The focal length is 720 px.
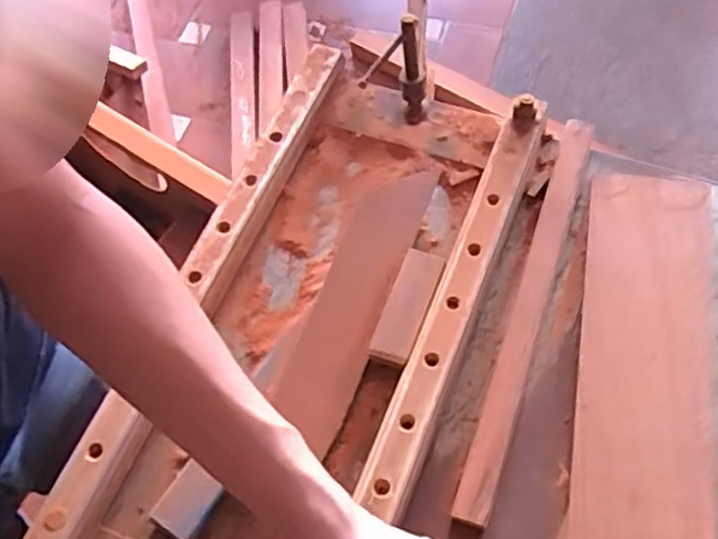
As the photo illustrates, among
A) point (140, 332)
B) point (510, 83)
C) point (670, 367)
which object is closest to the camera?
point (140, 332)

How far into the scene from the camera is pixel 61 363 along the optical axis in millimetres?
593

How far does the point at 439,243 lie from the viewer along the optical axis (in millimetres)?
615

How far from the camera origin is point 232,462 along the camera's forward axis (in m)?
0.408

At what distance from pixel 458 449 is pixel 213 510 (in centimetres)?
18.6

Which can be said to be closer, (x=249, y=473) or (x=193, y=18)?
(x=249, y=473)

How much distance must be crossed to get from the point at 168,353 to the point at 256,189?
245mm

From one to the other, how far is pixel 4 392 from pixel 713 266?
22.07 inches

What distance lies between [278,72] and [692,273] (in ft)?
3.900

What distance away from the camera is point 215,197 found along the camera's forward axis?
797 millimetres

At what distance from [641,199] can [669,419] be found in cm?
18.8

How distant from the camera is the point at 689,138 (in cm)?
156.5

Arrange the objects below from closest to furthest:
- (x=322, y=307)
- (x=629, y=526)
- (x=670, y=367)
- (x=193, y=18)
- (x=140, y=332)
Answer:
(x=140, y=332) → (x=629, y=526) → (x=670, y=367) → (x=322, y=307) → (x=193, y=18)

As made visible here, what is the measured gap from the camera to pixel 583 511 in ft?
1.638

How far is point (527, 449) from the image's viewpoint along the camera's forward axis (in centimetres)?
52.6

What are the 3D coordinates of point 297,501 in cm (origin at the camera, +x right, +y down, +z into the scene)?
(-3.3, 12.6, 39.2)

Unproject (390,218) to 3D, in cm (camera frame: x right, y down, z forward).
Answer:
(2.7, -4.4, 61.9)

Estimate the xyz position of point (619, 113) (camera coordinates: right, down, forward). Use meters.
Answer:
(0.588, -0.351, 1.574)

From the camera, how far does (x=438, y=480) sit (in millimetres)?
522

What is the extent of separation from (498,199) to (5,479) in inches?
17.87

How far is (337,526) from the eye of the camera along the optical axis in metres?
0.386

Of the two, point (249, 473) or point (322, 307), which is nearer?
point (249, 473)

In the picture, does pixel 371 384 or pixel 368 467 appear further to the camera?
pixel 371 384
